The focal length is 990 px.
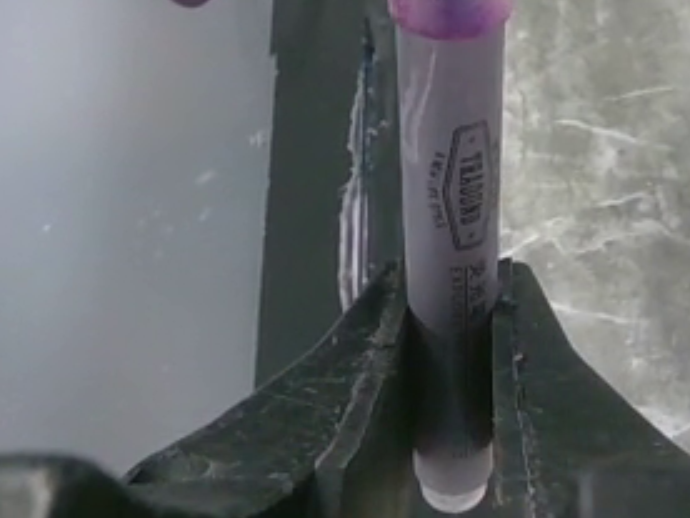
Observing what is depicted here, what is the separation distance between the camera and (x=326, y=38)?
0.475 metres

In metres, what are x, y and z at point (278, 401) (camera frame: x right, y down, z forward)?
(-0.006, 0.013, 0.095)

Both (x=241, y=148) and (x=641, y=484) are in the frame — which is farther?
(x=241, y=148)

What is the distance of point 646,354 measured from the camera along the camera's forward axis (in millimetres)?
315

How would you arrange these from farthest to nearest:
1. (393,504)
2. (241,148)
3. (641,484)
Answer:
(241,148) → (393,504) → (641,484)

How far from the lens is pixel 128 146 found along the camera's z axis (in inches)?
22.04

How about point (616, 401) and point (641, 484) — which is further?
point (616, 401)

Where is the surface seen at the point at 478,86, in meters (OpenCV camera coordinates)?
(0.013, -0.017, 0.096)

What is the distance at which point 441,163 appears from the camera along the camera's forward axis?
10.2 cm

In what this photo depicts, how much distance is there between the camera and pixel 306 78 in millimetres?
475

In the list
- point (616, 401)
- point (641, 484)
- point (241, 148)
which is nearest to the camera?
point (641, 484)

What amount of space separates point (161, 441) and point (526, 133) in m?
0.211

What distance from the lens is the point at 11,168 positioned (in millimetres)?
642

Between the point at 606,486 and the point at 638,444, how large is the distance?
0.160ft

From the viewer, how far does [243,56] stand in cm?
51.6

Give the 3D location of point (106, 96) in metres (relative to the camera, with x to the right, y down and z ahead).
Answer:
(-0.138, -0.097, 0.597)

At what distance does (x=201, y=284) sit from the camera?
47.4 cm

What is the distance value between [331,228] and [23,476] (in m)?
0.391

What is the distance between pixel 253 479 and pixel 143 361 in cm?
42.0

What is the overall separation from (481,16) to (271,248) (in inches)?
14.27

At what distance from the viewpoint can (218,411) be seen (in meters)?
0.438

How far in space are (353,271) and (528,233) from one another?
3.20 inches

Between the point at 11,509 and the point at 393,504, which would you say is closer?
the point at 11,509
